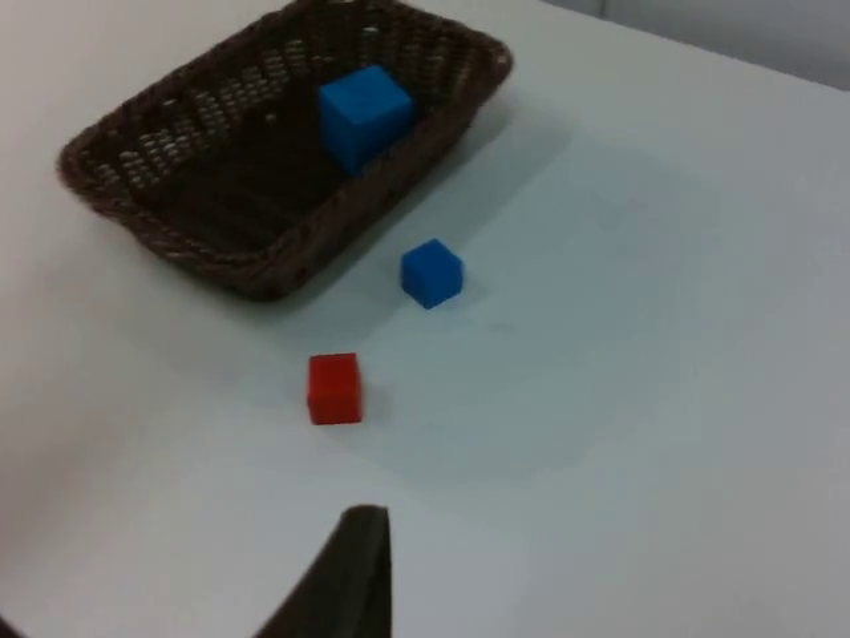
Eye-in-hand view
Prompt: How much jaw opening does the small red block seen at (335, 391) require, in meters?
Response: 0.029 m

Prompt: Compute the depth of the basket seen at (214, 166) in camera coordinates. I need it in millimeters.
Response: 606 mm

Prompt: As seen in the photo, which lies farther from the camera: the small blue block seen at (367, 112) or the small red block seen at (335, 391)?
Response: the small blue block

